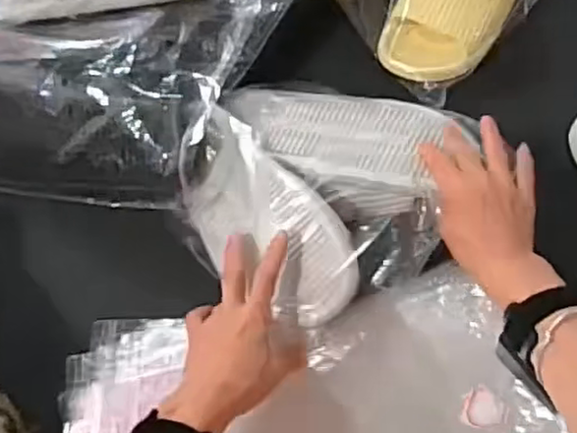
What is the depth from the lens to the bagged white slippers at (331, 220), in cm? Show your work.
Edge pixels: (183, 140), (477, 140)
Actual size across the view ≈ 25.9 cm
Apparent size = 477 - 183 = 294 px
Focal length ≈ 670 px
Distance from the camera = focal length × actual size / apparent size = 670 × 25.9 / 294 = 59.0 cm
